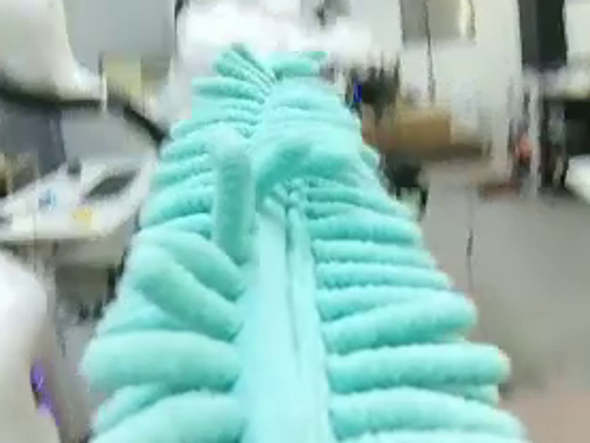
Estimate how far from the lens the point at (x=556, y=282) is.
Roughly 143.6 inches.

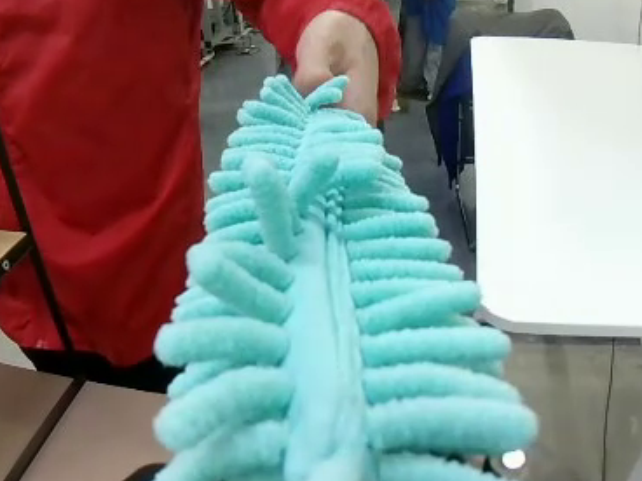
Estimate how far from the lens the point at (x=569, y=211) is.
Roughly 29.2 inches.

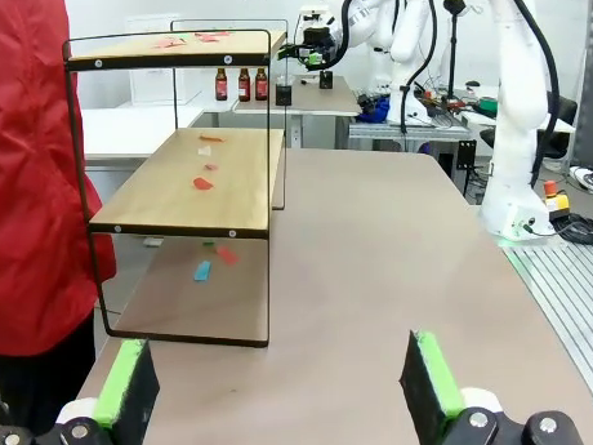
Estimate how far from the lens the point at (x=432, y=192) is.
Roughly 40.2 inches.

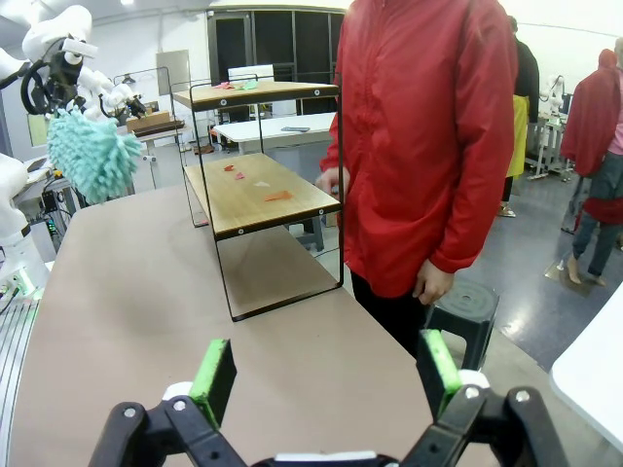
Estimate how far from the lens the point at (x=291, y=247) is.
Roughly 29.8 inches.

